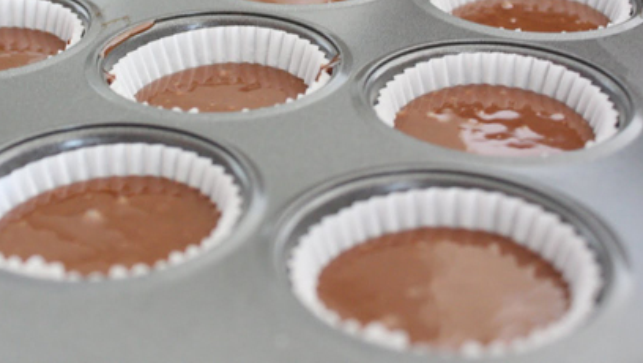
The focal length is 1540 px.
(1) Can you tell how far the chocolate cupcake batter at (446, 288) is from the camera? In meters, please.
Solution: 0.21 m from the camera.
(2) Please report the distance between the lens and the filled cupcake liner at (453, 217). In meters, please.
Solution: The camera is 0.23 m from the filled cupcake liner at (453, 217).
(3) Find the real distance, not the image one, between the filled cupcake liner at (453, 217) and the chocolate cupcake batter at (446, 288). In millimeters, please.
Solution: Somewhere around 15 mm.
